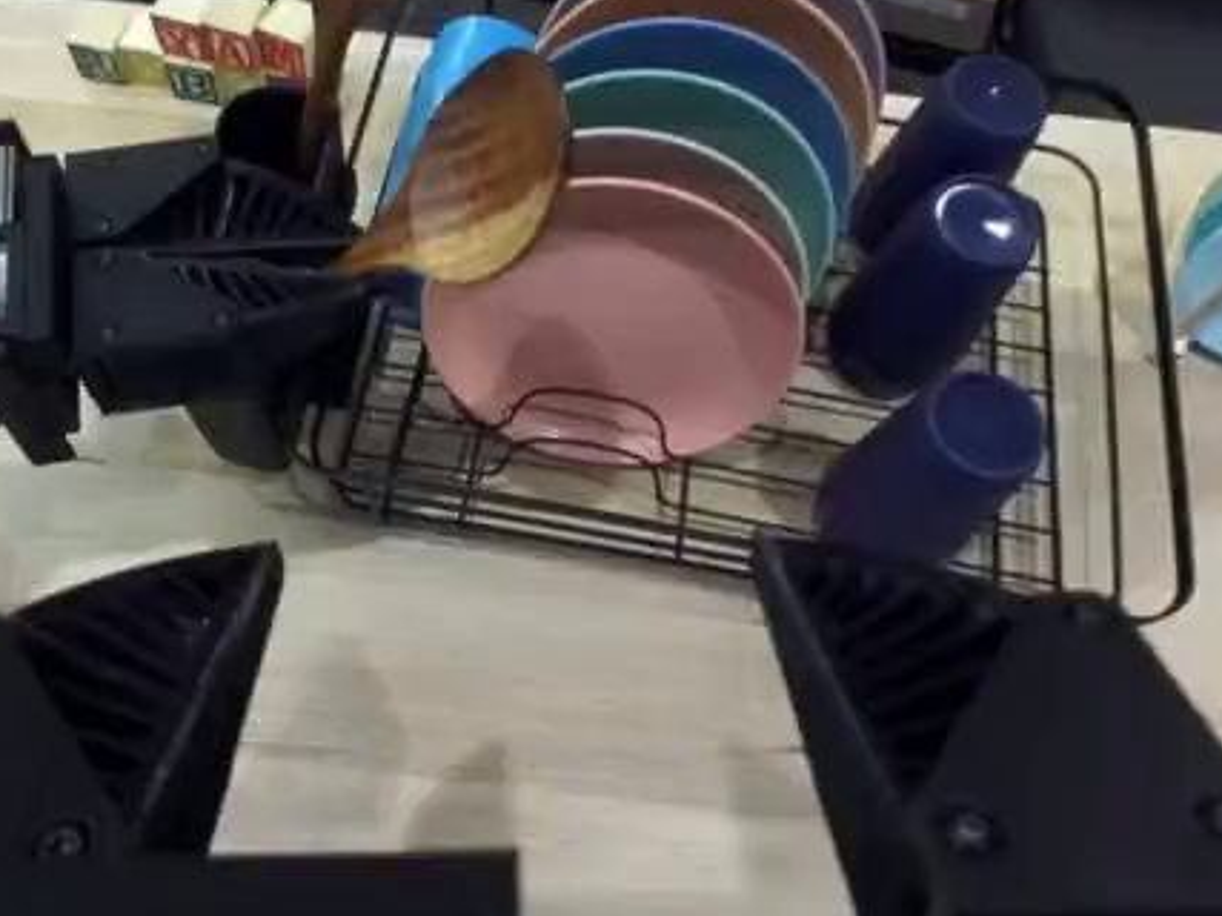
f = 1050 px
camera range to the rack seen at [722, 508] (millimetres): 548
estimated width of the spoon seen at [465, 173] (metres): 0.07
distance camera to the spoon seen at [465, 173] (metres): 0.33
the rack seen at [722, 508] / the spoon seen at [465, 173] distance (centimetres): 28
